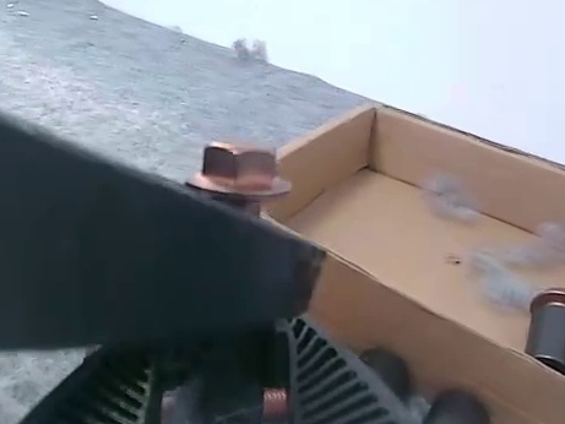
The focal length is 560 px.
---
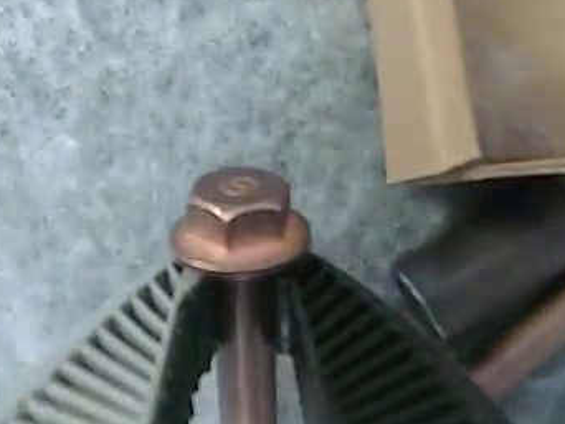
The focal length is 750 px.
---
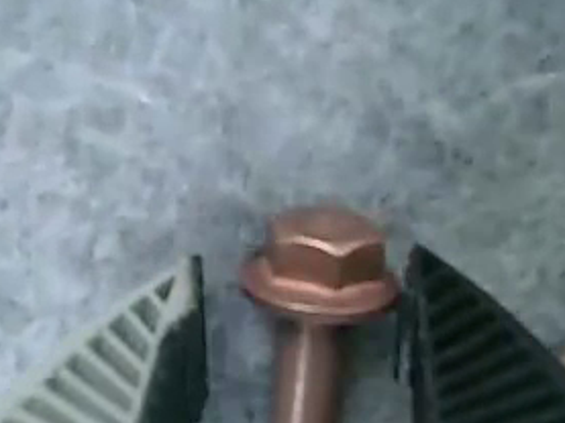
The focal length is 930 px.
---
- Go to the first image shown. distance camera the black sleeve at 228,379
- approx. 0.115 m
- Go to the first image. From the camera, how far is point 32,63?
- approx. 0.422 m
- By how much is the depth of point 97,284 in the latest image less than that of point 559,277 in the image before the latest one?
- 0.040 m
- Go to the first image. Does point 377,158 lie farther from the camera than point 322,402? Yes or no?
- yes
